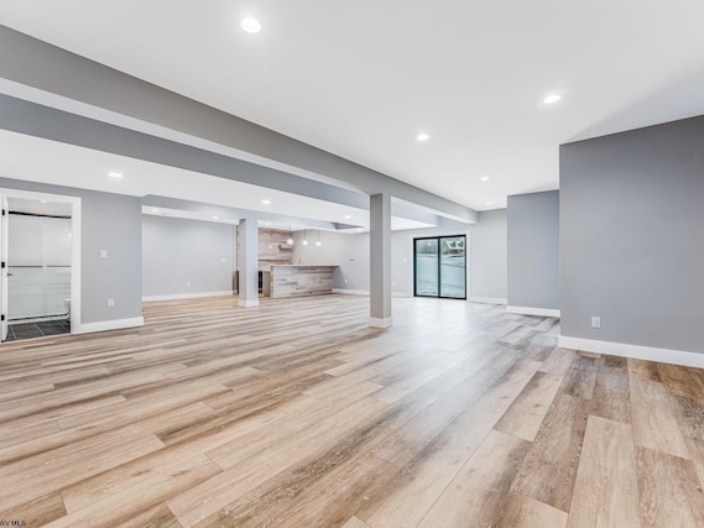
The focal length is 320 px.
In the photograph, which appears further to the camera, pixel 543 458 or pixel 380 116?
pixel 380 116

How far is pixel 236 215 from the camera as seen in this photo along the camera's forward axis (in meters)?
7.77

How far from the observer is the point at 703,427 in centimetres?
209

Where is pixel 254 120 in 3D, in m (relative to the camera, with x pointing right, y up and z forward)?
(-1.01, 1.48, 3.21)

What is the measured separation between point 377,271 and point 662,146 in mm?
3702

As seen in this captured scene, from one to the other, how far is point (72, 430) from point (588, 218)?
522 cm

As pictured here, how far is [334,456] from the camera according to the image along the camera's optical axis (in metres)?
1.70

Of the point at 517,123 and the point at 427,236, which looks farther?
the point at 427,236

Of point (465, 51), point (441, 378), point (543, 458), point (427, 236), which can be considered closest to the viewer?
point (543, 458)

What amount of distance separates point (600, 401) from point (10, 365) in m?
5.64

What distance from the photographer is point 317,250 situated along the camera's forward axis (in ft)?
41.0

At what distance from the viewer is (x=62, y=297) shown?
6.67m

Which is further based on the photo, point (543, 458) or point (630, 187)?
point (630, 187)

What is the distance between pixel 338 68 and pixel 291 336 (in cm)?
344

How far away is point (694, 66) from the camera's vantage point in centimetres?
250

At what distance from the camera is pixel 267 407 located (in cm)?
230

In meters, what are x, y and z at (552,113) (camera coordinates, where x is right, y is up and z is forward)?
(1.97, 1.49, 3.19)

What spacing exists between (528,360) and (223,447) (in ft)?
10.4

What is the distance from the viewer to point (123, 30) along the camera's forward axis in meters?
1.97

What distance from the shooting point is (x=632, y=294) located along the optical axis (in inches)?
142

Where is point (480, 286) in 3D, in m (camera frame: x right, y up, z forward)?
(3.63, -0.63, 9.10)

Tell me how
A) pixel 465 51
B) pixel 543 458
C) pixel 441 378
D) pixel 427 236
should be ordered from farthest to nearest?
pixel 427 236, pixel 441 378, pixel 465 51, pixel 543 458

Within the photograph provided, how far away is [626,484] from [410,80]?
2.89m
